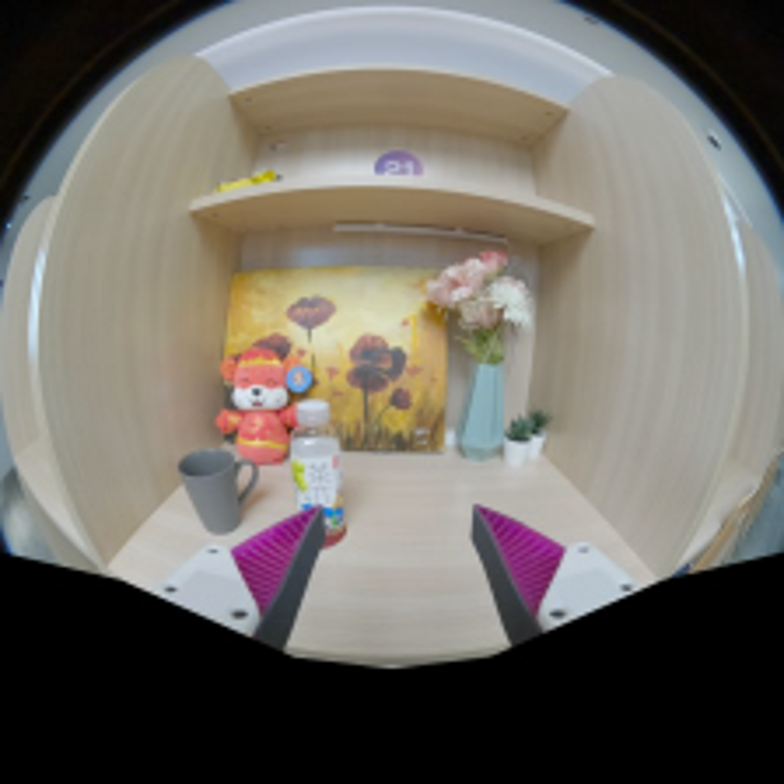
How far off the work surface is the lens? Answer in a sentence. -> The camera is at 28.7 cm.
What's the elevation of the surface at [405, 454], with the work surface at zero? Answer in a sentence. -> Its height is 0.0 cm.
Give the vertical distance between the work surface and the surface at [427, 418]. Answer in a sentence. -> Its height is 8.1 cm.
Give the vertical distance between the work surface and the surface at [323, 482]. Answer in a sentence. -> Its height is 9.9 cm.
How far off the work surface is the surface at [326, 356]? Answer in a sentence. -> It's 20.2 cm up.
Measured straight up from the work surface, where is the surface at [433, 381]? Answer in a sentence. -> Its height is 15.8 cm.
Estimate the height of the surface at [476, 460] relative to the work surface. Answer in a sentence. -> Its height is 0.0 cm.
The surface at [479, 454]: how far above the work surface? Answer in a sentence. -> It's 2.0 cm up.
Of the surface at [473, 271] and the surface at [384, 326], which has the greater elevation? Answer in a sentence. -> It's the surface at [473, 271].
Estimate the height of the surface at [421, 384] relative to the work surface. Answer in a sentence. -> Its height is 15.1 cm.
